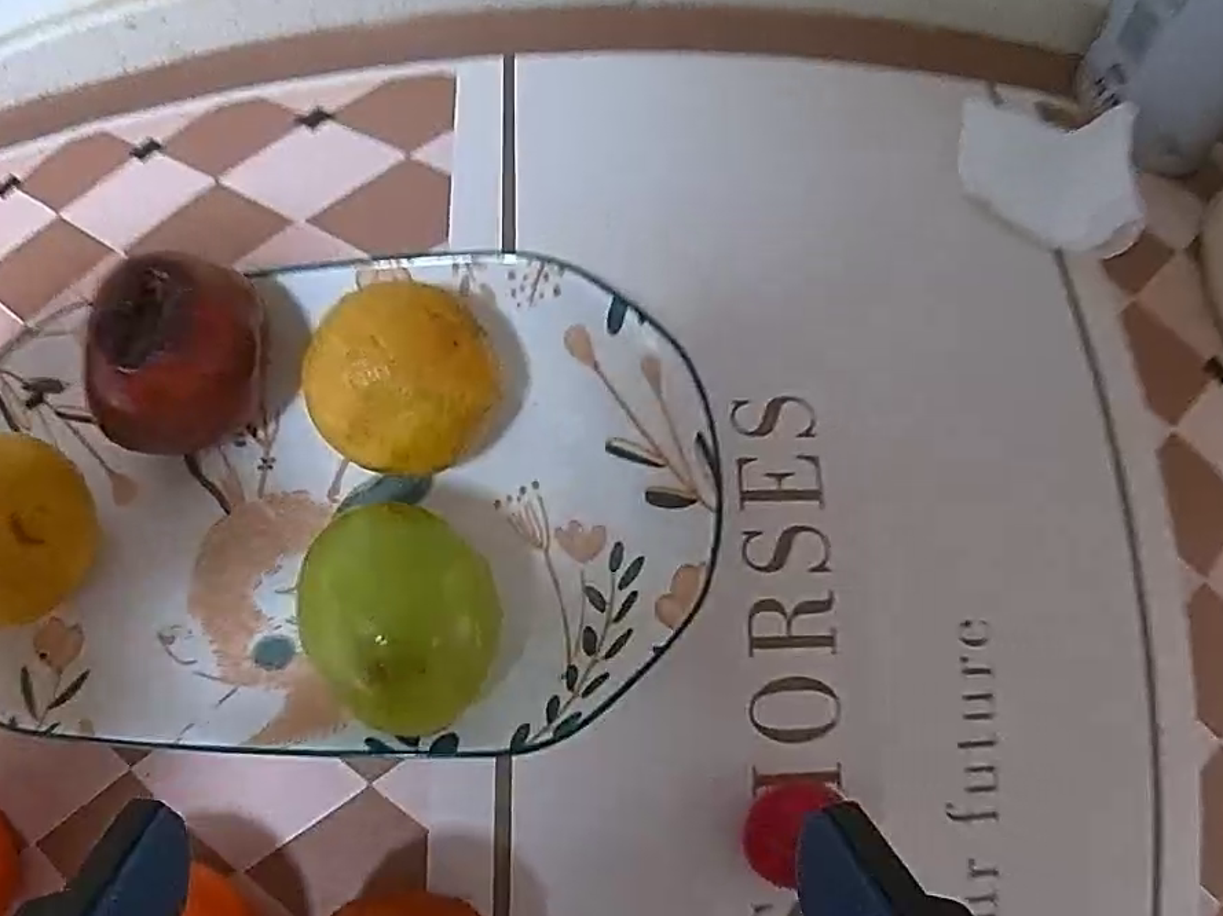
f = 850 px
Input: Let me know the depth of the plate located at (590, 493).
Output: 25.8 centimeters
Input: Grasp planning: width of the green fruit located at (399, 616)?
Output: 5.8 centimeters
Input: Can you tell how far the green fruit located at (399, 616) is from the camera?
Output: 20.7 centimeters
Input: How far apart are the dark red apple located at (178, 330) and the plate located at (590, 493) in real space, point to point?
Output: 13.3 centimeters
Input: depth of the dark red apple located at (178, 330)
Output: 22.5 centimeters
